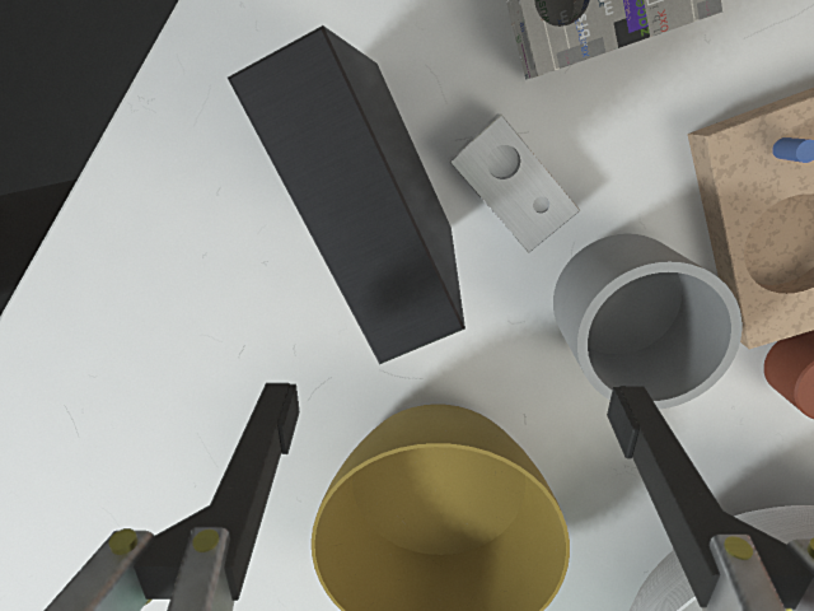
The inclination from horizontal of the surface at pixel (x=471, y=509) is 0°.
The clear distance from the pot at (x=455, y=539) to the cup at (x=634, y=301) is 2.0 inches.
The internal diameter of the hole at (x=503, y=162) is 0.6 inches.
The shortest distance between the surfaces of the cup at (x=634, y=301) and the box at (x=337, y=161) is 2.6 inches.
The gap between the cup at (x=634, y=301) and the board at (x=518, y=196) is 0.9 inches.
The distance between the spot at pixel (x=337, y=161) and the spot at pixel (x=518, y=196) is 5.8 inches.
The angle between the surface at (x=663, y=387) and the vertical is 0°.
